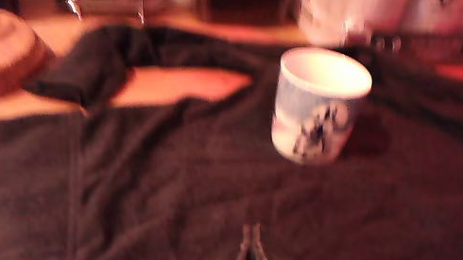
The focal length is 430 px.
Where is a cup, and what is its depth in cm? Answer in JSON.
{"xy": [317, 106], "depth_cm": 36.4}
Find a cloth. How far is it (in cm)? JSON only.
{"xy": [145, 198], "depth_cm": 33.3}
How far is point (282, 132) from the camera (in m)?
0.40
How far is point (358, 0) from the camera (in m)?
0.55
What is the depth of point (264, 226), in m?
0.33
